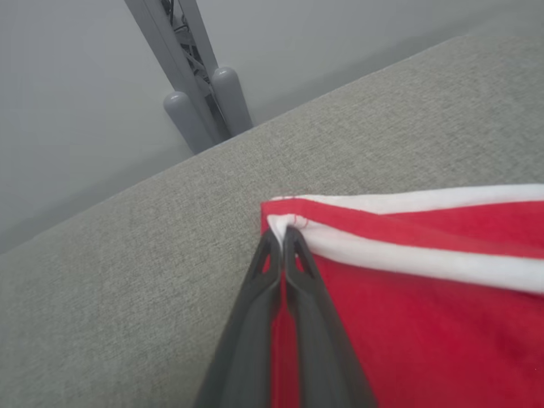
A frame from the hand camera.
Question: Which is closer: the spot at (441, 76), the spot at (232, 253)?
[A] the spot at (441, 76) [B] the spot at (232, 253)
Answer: B

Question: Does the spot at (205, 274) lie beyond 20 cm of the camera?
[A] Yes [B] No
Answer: B

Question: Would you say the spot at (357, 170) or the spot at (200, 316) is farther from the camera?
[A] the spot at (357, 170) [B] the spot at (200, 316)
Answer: A

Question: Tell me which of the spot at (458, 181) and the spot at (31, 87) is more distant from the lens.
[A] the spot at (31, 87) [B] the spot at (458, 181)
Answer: A

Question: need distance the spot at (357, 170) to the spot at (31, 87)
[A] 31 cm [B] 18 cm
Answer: A

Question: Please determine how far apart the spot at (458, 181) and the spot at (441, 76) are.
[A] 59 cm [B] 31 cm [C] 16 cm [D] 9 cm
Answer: D

